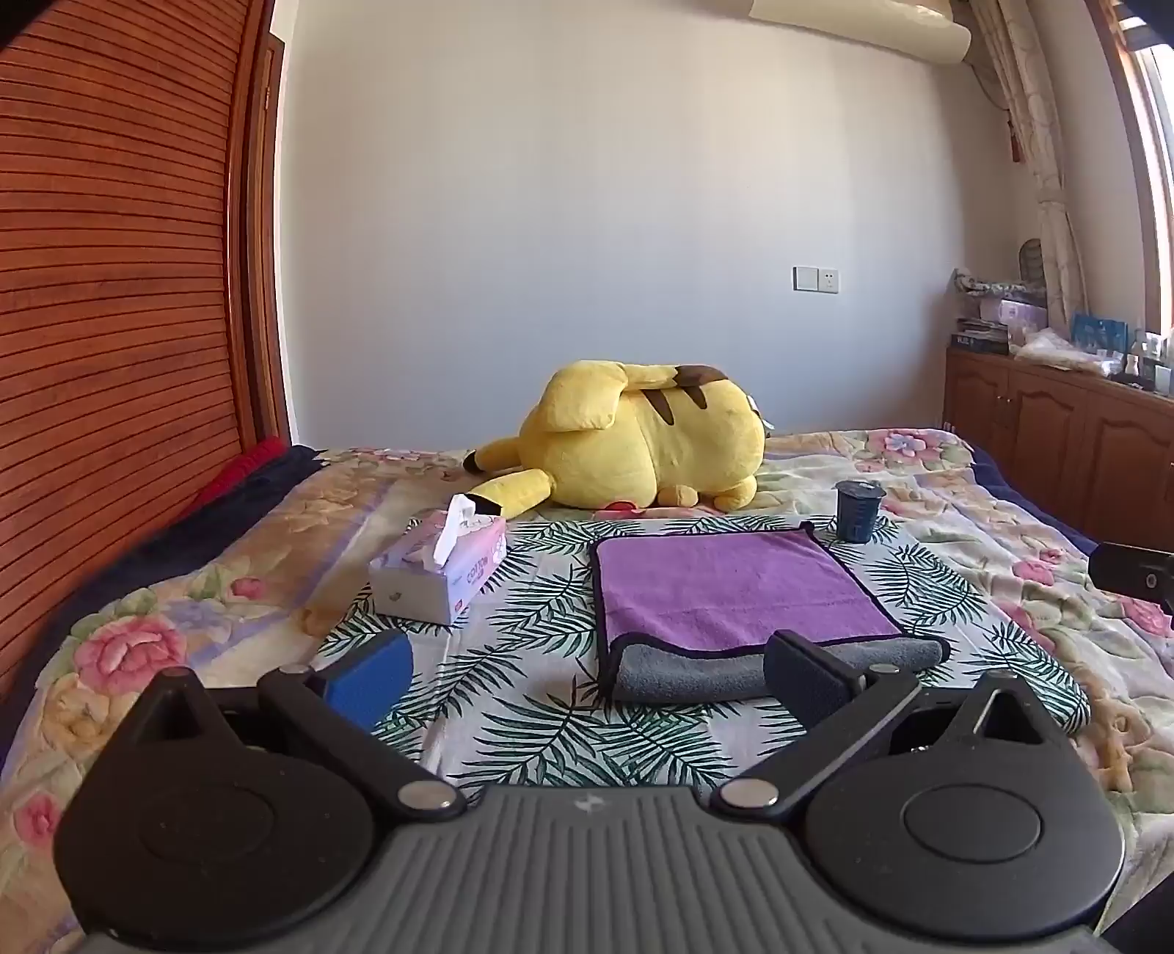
Suppose the yellow plush toy and the dark cup swapped spots. In the image, which side of the yellow plush toy would the dark cup then be on: left or right?
Answer:
Left.
Which side of the dark cup, left or right, should a spoon go if it must sit between the dark cup and the yellow plush toy in the picture?
Answer:
Left.
Is the tissue box near (x=409, y=591) closer to the image's left edge than to its right edge?
Answer:
Yes.
